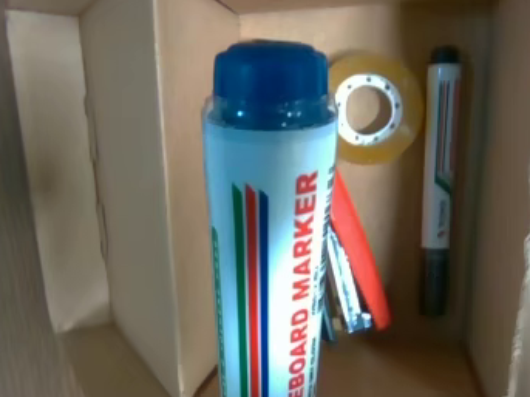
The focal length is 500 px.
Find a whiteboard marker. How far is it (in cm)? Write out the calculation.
Location: (268, 257)
Opposite edges: (214, 295), (323, 295)
Size in pixels = 323 - 214 = 109 px
Physical size: about 1.5 cm
Depth = focal length * physical size / size in pixels = 500 * 1.5 / 109 = 6.9 cm
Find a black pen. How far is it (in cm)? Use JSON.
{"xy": [438, 179], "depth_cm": 26.0}
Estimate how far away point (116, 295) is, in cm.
32.7
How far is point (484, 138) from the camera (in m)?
0.257
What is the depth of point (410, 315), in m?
0.292
